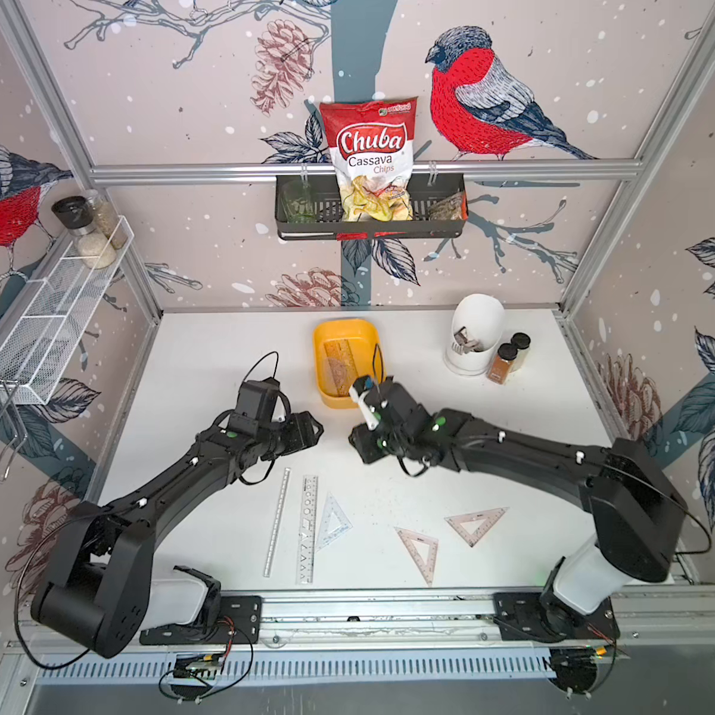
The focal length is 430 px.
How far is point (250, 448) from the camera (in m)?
0.644
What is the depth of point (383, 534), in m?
0.842
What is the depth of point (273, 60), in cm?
81.4
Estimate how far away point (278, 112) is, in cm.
88.6
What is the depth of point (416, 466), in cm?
92.9
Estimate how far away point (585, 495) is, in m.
0.463
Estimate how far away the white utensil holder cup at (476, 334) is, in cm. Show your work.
Physical size ~ 19.9 cm
Opposite edges: (470, 374), (482, 293)
Apparent size = sqrt((482 - 470)**2 + (374 - 293)**2) = 82 px
Depth = focal length * physical size / apparent size = 430 * 19.9 / 82 = 104.4 cm
